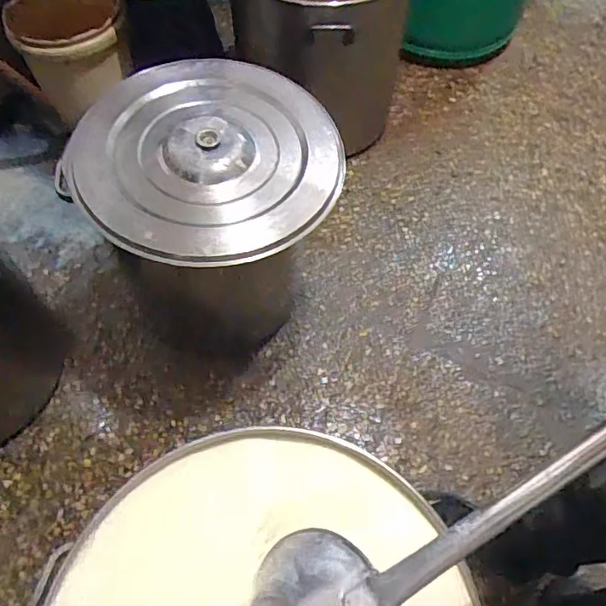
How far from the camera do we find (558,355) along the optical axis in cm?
130.3

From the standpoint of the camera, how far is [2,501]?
112.6 cm

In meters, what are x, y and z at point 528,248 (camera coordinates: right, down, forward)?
(0.632, -0.154, 1.474)

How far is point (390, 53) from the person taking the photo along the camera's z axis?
1823mm

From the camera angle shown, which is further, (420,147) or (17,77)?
(420,147)

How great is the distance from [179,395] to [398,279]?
2.109 ft

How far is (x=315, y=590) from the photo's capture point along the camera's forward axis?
50.4cm

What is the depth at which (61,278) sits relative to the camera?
1.435m

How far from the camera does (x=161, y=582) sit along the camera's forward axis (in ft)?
2.097

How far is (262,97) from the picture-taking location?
3.429ft

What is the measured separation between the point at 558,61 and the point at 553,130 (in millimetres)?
358

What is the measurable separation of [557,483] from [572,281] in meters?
1.131

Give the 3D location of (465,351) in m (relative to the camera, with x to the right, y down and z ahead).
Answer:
(0.404, 0.121, 1.306)

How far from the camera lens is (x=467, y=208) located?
154.5 cm

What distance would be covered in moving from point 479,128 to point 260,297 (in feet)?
3.085

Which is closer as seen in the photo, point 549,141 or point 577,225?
point 577,225

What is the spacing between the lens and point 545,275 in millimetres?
1427

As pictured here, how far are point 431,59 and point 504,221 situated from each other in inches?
28.08

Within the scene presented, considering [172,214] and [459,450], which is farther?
[459,450]

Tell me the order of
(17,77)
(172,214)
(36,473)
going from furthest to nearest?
(17,77) > (36,473) > (172,214)

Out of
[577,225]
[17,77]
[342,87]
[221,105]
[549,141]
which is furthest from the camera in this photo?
[342,87]

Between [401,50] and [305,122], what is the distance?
950mm

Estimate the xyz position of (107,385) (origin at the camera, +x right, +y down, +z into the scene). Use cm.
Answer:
(-46.3, 19.7, 124.9)
